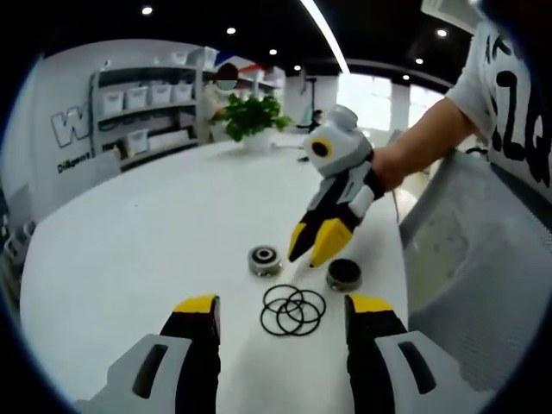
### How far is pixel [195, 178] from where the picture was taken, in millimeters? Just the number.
550

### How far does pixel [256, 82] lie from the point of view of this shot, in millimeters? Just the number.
2922

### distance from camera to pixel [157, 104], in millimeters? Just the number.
1496

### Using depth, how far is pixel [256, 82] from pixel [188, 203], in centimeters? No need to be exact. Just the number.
357

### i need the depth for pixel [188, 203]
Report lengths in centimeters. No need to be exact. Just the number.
39

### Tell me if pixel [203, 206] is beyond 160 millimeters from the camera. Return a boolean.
True

